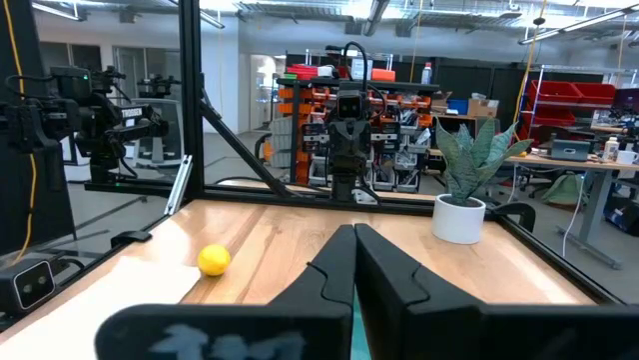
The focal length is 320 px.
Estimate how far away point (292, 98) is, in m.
2.51
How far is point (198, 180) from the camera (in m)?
0.74
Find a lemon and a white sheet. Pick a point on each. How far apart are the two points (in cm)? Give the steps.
Lemon: at (214, 258), depth ≈ 44.7 cm
White sheet: at (143, 281), depth ≈ 41.7 cm
Gap in the image plane ≈ 8.6 cm
Depth gap = 44.7 - 41.7 = 3.0 cm
Total distance = sqrt(gap in the image plane^2 + depth gap^2) = sqrt(8.6^2 + 3.0^2) = 9.1 cm
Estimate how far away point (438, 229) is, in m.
0.64
